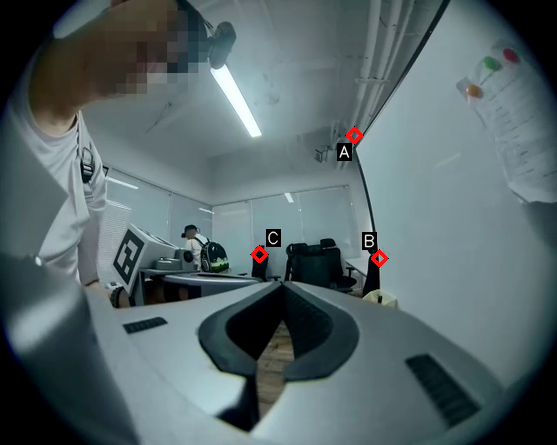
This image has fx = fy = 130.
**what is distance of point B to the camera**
0.50 meters

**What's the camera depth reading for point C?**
2.71 meters

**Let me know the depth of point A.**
1.79 meters

